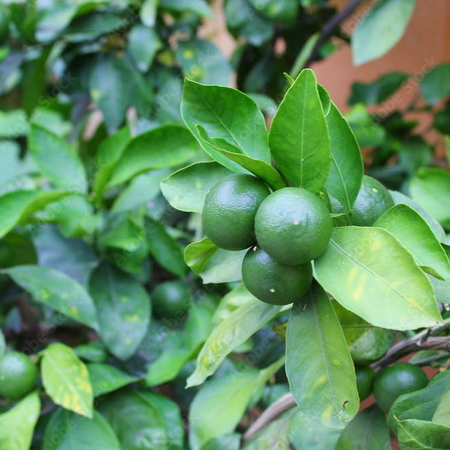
Input: How much distance separates the camera from the green leaf at [320, 361]?
Output: 15 inches
Input: Given the round green citrus fruit at [233, 210] and the spot at pixel [383, 359], return the one closer to the camera.
Output: the round green citrus fruit at [233, 210]
Input: Please report the distance between the lens and the spot at pixel [365, 235].
Output: 14 inches
Input: Estimate how far the green leaf at [320, 361] lies from the round green citrus fruit at [233, 210] in the physical scene.
Output: 4 inches
Input: So how far is the spot at pixel [374, 294] from the spot at pixel [383, 359]?
Output: 5 inches
Input: please estimate depth for the spot at pixel [374, 294]
Output: 13 inches
Input: How far does the camera sit from the spot at pixel [338, 244]?
Output: 14 inches
